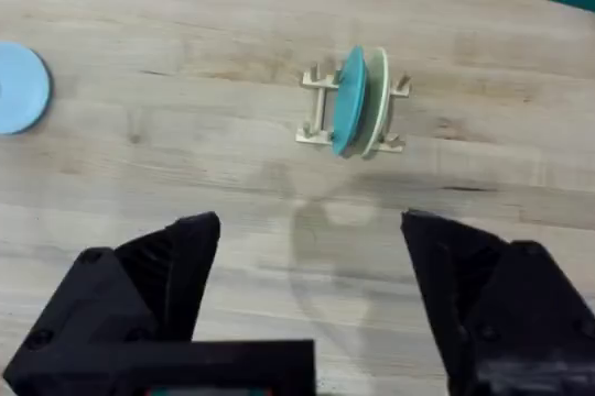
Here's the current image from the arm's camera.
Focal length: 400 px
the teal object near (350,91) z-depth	40.5 cm
